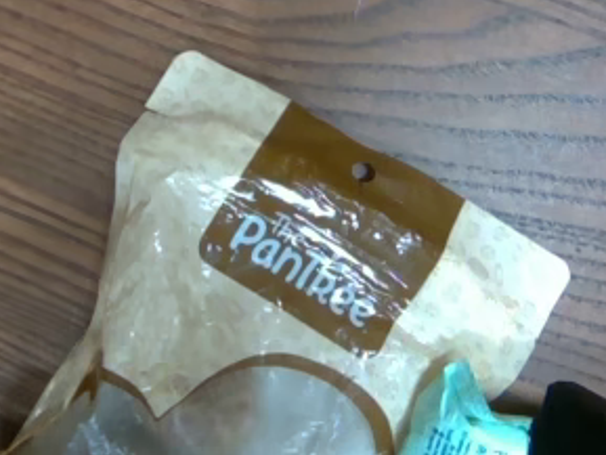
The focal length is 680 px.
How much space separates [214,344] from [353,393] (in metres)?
0.048

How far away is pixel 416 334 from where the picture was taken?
0.234 m

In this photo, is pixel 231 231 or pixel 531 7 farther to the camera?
pixel 531 7

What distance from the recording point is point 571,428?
0.312ft

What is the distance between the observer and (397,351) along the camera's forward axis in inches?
9.19

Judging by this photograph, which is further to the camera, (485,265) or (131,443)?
(485,265)

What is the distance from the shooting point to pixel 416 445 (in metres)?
0.228

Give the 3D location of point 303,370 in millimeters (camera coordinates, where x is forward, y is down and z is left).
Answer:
(230, 46, 1)

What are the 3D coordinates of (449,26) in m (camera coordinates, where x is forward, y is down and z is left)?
(0.244, -0.071, -0.051)

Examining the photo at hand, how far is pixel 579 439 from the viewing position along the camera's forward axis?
9.3 cm

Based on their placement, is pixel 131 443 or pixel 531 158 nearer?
pixel 131 443

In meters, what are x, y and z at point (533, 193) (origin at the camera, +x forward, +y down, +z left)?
(0.248, -0.012, -0.078)

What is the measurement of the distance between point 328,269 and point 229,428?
2.40 inches

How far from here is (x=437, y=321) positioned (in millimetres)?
235

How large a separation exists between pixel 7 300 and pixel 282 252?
0.110 metres

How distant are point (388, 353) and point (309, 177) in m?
0.063

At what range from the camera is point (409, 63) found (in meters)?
0.245

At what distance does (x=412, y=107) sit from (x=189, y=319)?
0.107 metres

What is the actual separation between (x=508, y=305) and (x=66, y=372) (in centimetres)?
15.6

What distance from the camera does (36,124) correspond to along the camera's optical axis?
24.6cm

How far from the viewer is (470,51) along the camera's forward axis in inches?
9.63
